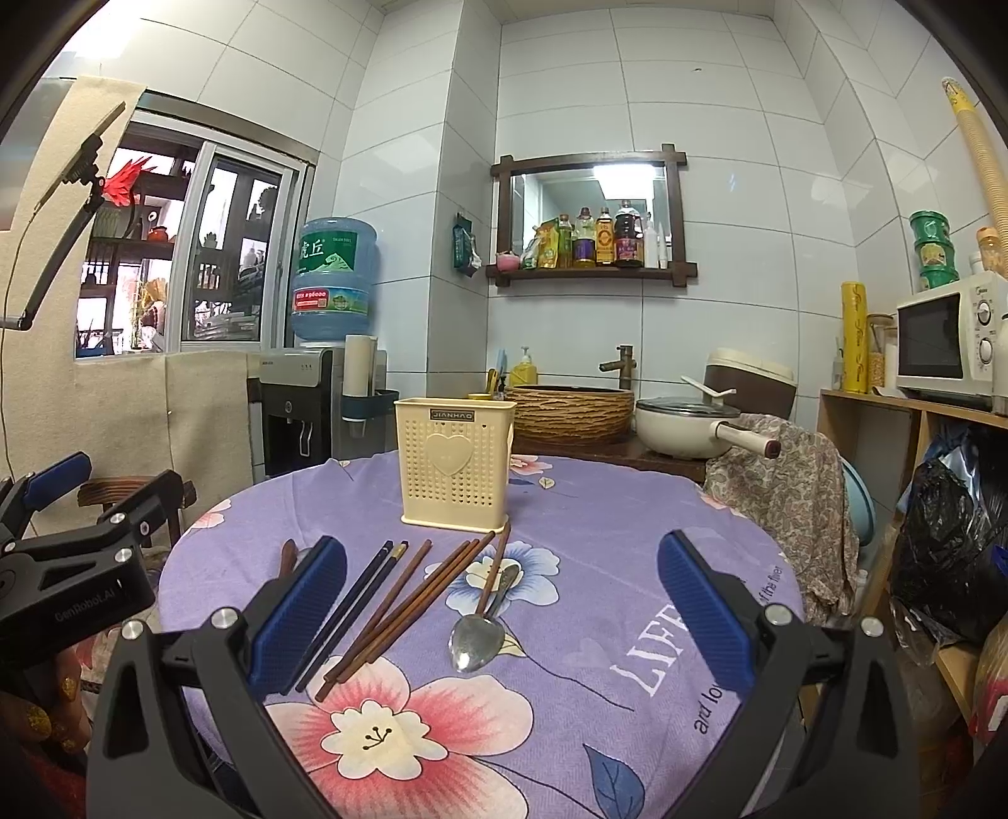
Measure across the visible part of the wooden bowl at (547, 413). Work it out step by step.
True size: about 14.4 cm
Edges: (568, 443), (571, 387)
Size in pixels = sqrt((571 - 568)^2 + (443 - 387)^2) = 56 px
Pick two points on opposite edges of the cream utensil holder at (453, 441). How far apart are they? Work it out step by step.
True size: about 13.3 cm
Edges: (400, 462), (509, 467)
Size in pixels = sqrt((509 - 400)^2 + (467 - 462)^2) = 109 px
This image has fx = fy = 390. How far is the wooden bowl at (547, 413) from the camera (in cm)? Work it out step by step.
Depth = focal length * true size / size in pixels = 390 * 14.4 / 56 = 100.3 cm
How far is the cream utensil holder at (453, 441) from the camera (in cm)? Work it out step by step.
Depth = focal length * true size / size in pixels = 390 * 13.3 / 109 = 47.6 cm
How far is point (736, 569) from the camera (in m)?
0.324
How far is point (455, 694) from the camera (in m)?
0.195
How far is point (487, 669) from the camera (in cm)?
22.0
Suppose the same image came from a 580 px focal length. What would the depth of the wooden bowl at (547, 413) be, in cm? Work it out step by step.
Depth = focal length * true size / size in pixels = 580 * 14.4 / 56 = 149.1 cm
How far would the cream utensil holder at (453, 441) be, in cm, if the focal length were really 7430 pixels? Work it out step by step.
Depth = focal length * true size / size in pixels = 7430 * 13.3 / 109 = 906.6 cm
